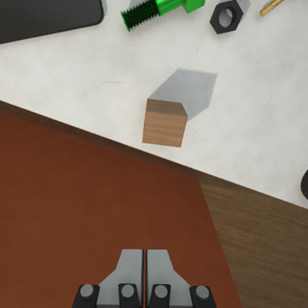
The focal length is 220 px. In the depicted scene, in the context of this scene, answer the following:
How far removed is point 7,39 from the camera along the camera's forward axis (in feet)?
0.747

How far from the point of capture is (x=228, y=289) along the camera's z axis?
575 millimetres

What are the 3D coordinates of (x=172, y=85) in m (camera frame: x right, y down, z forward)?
(0.022, -0.080, 0.260)

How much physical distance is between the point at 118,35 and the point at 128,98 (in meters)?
0.066

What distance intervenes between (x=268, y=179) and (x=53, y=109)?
311 mm

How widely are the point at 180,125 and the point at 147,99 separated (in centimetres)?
6.2

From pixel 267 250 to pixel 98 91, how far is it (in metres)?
1.423

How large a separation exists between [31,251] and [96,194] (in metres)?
0.264

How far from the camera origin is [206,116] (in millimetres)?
277

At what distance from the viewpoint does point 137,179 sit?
859 mm

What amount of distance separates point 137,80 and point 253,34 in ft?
0.433

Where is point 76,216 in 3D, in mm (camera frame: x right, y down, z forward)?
(-213, 174, 582)

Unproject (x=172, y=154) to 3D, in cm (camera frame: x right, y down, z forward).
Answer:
(2.6, 0.1, 30.1)

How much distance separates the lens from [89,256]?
0.498 m

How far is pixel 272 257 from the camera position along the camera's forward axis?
132.1 centimetres

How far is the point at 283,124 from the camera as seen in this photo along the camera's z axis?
0.284 meters

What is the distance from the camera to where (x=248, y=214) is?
1167mm

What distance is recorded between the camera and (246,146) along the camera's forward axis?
0.297 meters
